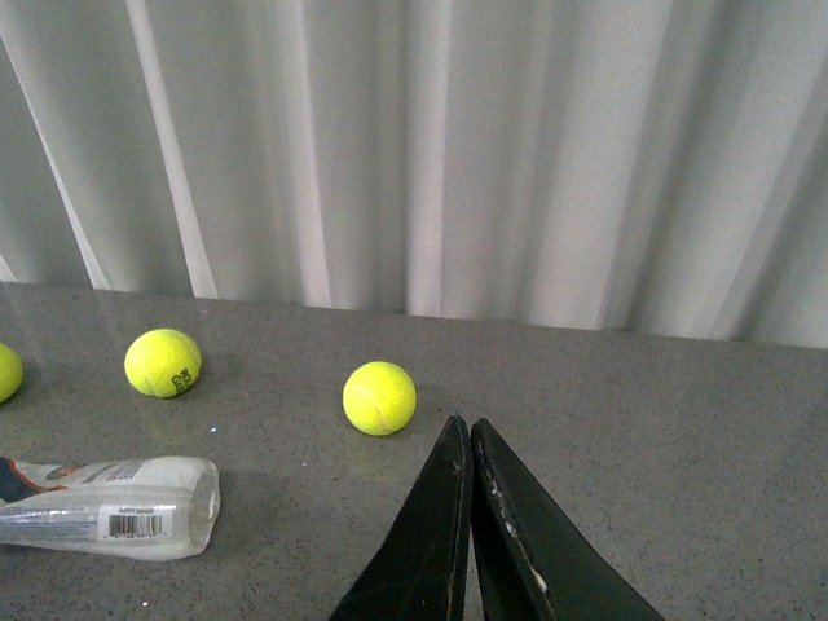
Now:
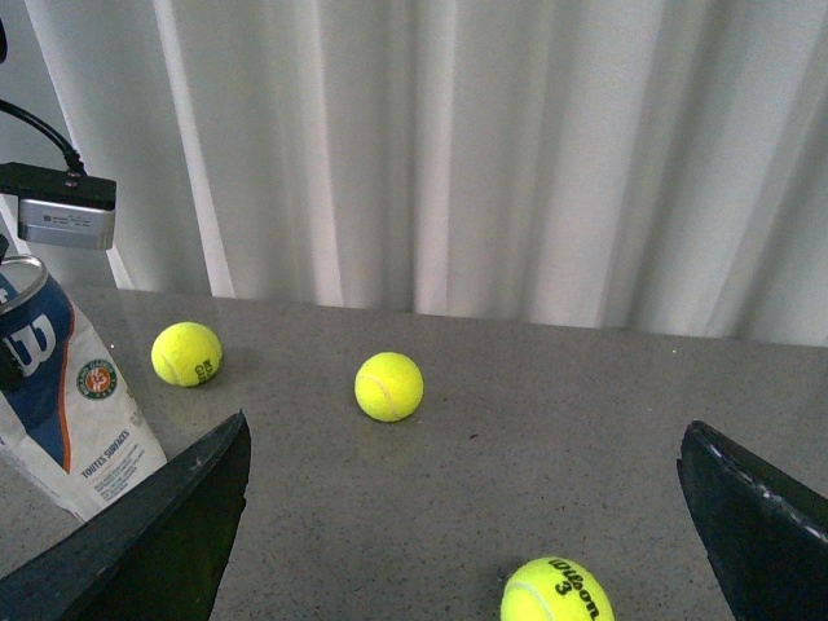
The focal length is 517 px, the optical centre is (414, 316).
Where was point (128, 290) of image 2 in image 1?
[104, 290]
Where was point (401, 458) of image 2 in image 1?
[393, 476]
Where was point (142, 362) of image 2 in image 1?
[117, 370]
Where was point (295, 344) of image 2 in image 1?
[281, 350]
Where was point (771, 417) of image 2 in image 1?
[782, 426]
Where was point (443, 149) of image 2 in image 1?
[436, 142]
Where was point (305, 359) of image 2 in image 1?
[291, 365]
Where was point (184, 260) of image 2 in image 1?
[164, 259]
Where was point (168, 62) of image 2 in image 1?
[140, 48]
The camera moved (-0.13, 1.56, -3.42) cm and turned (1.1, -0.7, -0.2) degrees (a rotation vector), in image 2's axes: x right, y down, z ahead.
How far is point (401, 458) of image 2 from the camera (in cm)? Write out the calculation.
Same point in image 1: (393, 476)
Lens distortion: small
With the camera's turn undone = (393, 476) rotated by (-1.1, 0.7, 0.2) degrees = (399, 487)
Shift in y = 487 - 458 = 29 px
Pixels from centre = 487 - 316 = 171 px
Depth = (focal length * move down - pixels from centre * move ahead) / shift = (517 * 1.56 - 171 * (-3.42)) / 29 = (806.52 - (-584.82)) / 29 = 1391.34 / 29 = 48.0 cm
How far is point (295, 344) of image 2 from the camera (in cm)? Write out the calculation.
Same point in image 1: (281, 350)
Lens distortion: small
With the camera's turn undone = (281, 350) rotated by (-1.1, 0.7, 0.2) degrees = (287, 359)
Shift in y = 359 - 344 = 15 px
Pixels from centre = 359 - 316 = 43 px
Depth = (focal length * move down - pixels from centre * move ahead) / shift = (517 * 1.56 - 43 * (-3.42)) / 15 = (806.52 - (-147.06)) / 15 = 953.58 / 15 = 63.6 cm
